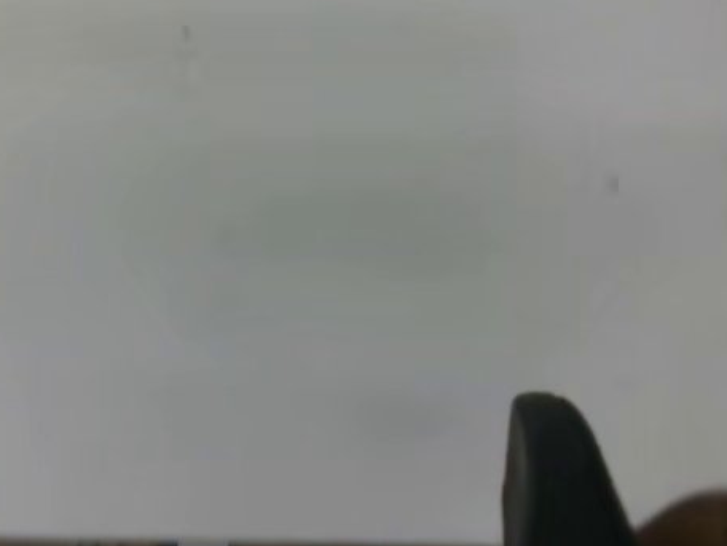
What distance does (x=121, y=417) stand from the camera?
1.368 ft

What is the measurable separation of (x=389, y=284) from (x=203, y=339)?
0.086 m

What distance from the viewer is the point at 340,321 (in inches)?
16.96

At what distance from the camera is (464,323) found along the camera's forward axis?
0.430 m

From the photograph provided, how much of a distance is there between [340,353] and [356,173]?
0.285 feet

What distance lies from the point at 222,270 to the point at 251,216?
2.9 centimetres

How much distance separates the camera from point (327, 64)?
473mm

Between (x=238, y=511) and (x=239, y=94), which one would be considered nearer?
(x=238, y=511)

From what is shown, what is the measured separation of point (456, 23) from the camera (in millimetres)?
479

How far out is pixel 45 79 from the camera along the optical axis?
471 mm

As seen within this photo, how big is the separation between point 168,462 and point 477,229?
0.170 metres

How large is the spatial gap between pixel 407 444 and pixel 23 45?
0.887 feet

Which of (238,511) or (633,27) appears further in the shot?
(633,27)

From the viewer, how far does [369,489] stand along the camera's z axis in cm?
40.7

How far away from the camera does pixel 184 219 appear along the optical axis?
0.447 meters

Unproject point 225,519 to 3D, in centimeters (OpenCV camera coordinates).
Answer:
(-5.7, 10.1, 40.3)

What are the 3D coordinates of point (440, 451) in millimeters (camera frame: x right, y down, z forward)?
(32, 74, 412)

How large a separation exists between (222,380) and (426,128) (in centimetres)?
15.2

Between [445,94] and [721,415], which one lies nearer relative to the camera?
[721,415]

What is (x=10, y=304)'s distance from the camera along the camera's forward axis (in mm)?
434

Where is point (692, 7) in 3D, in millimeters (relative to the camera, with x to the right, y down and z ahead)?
(159, -129, 481)
